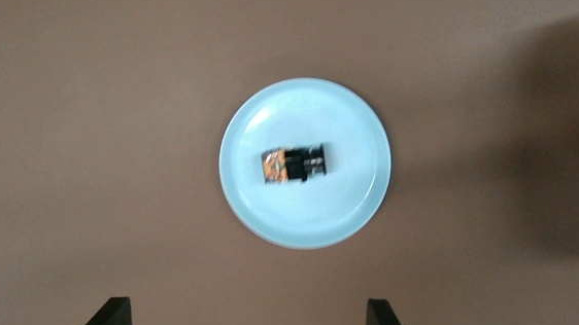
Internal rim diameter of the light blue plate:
17.3 cm
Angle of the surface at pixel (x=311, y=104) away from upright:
84 deg
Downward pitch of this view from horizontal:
81 deg
